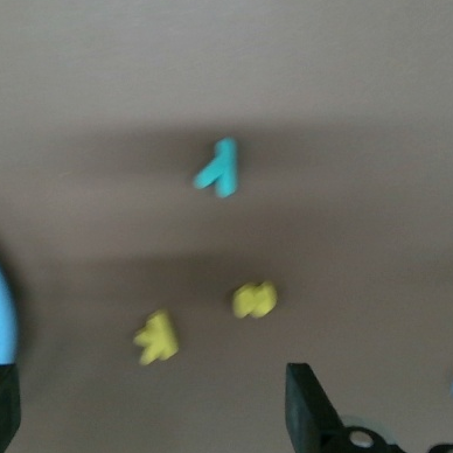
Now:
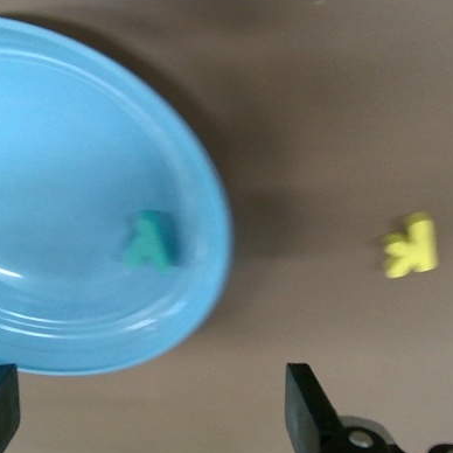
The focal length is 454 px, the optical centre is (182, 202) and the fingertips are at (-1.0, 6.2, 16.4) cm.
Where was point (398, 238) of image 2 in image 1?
[142, 330]
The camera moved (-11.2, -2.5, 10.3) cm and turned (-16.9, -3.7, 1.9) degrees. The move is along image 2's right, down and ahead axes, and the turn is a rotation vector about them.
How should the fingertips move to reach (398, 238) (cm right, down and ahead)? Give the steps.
Same point in image 1: (142, 330)
Lens distortion: small
Without the rotation = (142, 330) rotated by (16.9, 3.7, -1.9) degrees = (174, 193)
Parallax in x = 174 - 398 = -224 px
Pixels from centre = 174 - 182 = -8 px
Depth = (focal length × move right - pixels from centre × move ahead) / parallax = (454 × (-11.2) - (-8) × 10.3) / (-224) = (-5084.8 - (-82.4)) / (-224) = -5002.4 / (-224) = 22.3 cm
Right of the camera = (x - centre x) × depth / focal length = (398 - 182) × 22.3 / 454 = 10.6 cm
Down from the camera = (y - centre y) × depth / focal length = (238 - 202) × 22.3 / 454 = 1.8 cm
Offset = (right, down, depth) - fingertips = (10.6, 1.8, 22.3) - (-1.0, 6.2, 16.4) = (11.6, -4.4, 5.9) cm
If I closed now, would that point be between the fingertips? no
